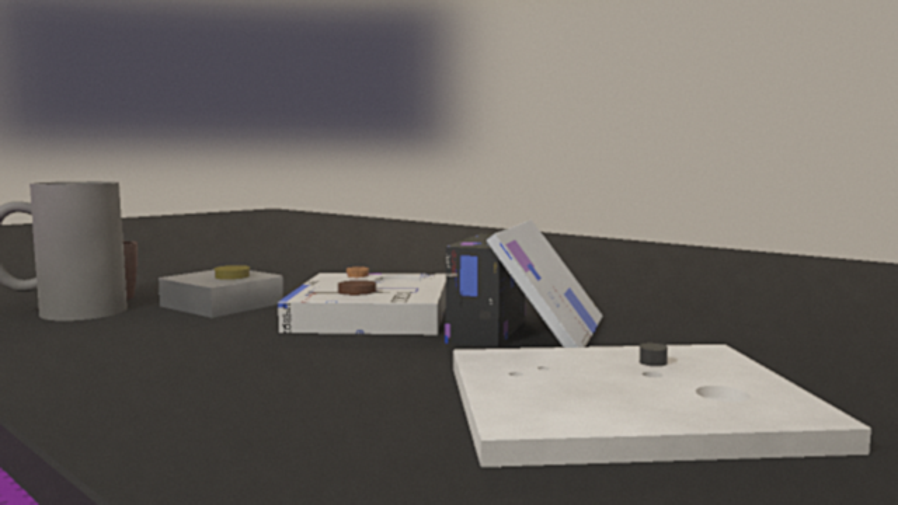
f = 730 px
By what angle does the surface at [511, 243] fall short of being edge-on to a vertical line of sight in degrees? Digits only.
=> 38
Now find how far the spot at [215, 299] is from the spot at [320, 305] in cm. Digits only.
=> 11
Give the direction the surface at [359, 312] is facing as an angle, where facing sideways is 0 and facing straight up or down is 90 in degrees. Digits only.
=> 0
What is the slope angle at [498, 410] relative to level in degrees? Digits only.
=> 0
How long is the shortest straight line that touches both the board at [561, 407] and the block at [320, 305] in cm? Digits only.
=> 9
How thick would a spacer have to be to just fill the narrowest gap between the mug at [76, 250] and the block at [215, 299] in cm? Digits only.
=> 3
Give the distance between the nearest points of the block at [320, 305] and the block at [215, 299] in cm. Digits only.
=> 3
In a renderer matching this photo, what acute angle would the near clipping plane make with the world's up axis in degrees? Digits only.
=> 8
